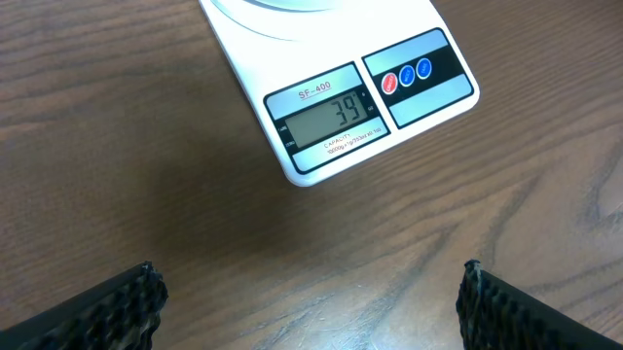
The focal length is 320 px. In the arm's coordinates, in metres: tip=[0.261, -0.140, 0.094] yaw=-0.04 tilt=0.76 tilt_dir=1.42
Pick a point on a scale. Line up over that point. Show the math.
Scale: pixel (353, 73)
Where the gripper would land: (294, 280)
Offset right in the picture ~ 0.035 m
Offset up in the picture ~ 0.131 m
Picture right, in the arm's axes = (cos(yaw), sin(yaw)) = (cos(-0.04), sin(-0.04)) = (0.999, -0.040)
Picture up, in the arm's axes = (-sin(yaw), cos(yaw)) = (0.040, 0.999)
Move = offset right * picture right + offset up * picture up = 0.035 * (0.999, -0.040) + 0.131 * (0.040, 0.999) = (0.040, 0.129) m
Goal = tip + move = (0.261, -0.140) + (0.040, 0.129) = (0.301, -0.011) m
Distance to move = sqrt(0.040**2 + 0.129**2) = 0.135 m
Lined up before the move (within 0.02 m)? 0.135 >= 0.02, so no
